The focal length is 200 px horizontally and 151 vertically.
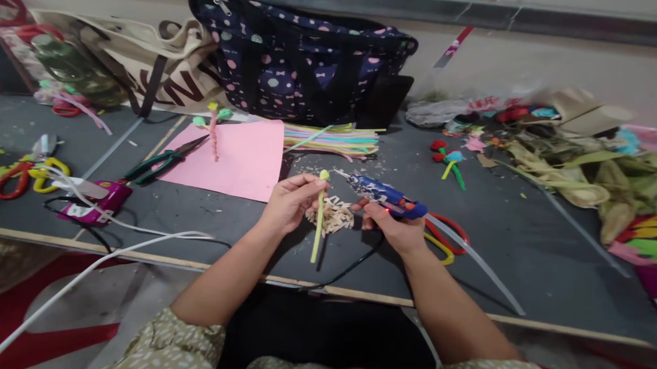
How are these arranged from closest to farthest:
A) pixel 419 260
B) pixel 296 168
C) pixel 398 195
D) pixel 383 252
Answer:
pixel 398 195 → pixel 419 260 → pixel 383 252 → pixel 296 168

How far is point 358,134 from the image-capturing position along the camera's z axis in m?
0.47

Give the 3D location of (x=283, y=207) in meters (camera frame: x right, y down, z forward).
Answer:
(-0.060, 0.041, 0.266)

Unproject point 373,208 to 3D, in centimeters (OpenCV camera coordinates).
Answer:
(5.3, 3.9, 26.1)

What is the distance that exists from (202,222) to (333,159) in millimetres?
312

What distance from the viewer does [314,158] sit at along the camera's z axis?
461 millimetres

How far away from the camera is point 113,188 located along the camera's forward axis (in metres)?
0.33

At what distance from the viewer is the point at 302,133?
0.45 meters

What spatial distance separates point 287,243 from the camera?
1.145 ft

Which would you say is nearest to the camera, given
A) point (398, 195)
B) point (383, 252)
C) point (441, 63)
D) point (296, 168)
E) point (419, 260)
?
point (398, 195)

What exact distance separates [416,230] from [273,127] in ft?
1.11

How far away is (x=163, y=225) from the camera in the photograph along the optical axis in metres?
0.34

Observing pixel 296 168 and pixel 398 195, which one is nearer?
pixel 398 195

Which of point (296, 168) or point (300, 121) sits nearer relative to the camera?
point (296, 168)

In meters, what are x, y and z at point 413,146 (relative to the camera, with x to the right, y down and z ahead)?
(0.205, -0.124, 0.525)

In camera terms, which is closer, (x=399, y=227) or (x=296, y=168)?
(x=399, y=227)

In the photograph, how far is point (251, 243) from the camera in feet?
0.89

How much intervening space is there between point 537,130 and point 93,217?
0.97 meters

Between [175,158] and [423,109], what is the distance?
0.62 meters

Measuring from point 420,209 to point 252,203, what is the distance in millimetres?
286

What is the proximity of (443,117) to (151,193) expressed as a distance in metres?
0.69

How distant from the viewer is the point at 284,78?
0.39 meters

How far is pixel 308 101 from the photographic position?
0.41 meters
